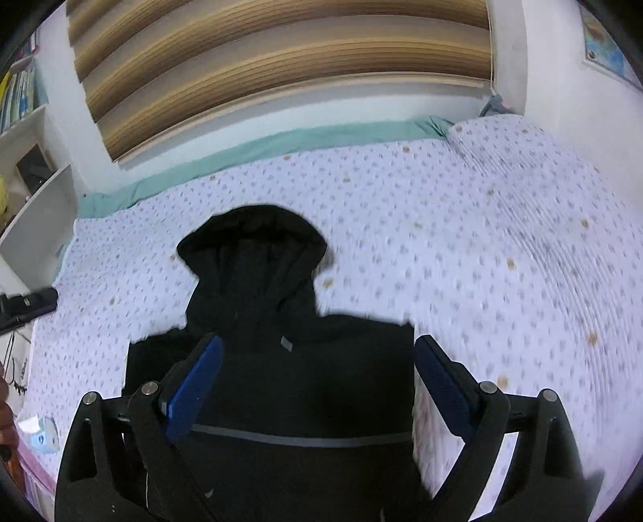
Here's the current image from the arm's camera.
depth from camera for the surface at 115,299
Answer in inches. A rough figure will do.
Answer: 21 in
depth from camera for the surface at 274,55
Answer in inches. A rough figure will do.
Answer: 19 in
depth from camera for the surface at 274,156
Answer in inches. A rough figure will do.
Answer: 29 in
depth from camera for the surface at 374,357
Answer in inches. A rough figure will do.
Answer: 13 in
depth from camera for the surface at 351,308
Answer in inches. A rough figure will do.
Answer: 17 in
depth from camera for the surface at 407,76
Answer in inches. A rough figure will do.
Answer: 21 in
